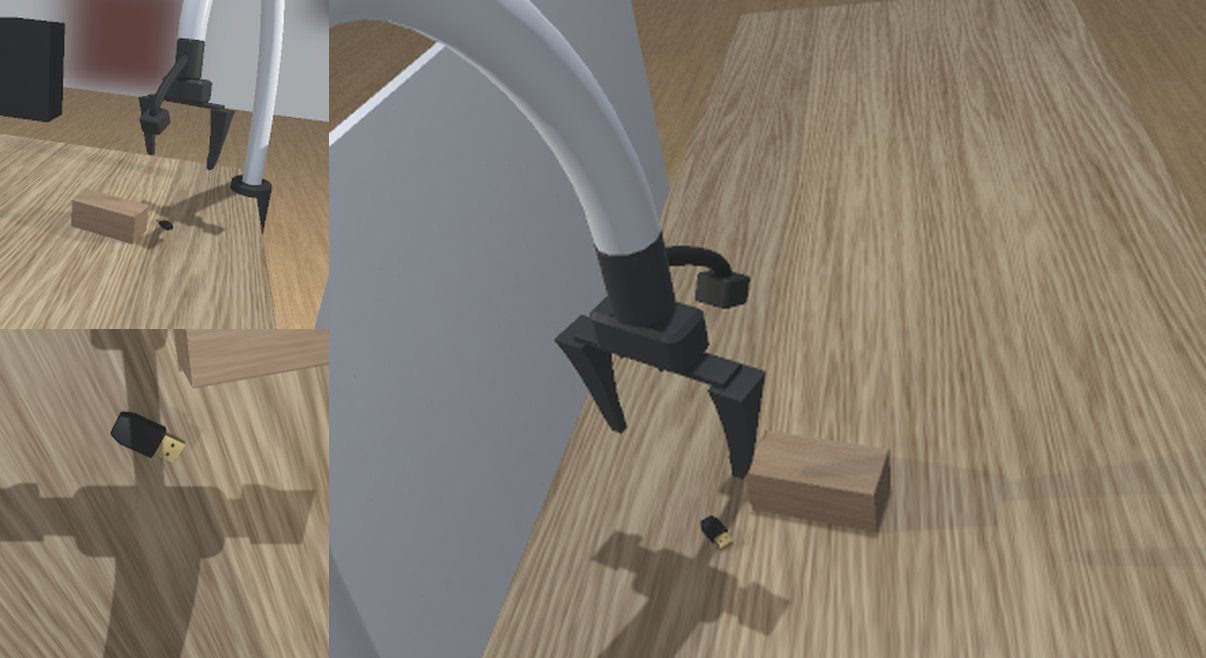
**Question:** Distance of the plug at pixel [146, 437] from the lens? Roughly is fine.
**Answer:** Around 20 centimeters.

**Question:** is the surface at [208, 482] nearer to camera compared to the surface at [27, 634]
Reply YES or NO.
**Answer:** YES

**Question:** Which has the larger distance to the camera, the surface at [298, 529] or the surface at [13, 471]?
**Answer:** It's the surface at [298, 529].

**Question:** The plug at pixel [146, 437] to the surface at [298, 529], how far? Roughly is fine.
**Answer:** I'd say 11 centimeters.

**Question:** What's the range from the camera to the surface at [51, 501]? Roughly is fine.
**Answer:** 22 centimeters or so.

**Question:** Measure the straight-line distance from the surface at [51, 501] to the surface at [208, 482]. Roughly is fine.
**Answer:** Around 9 centimeters, point to point.

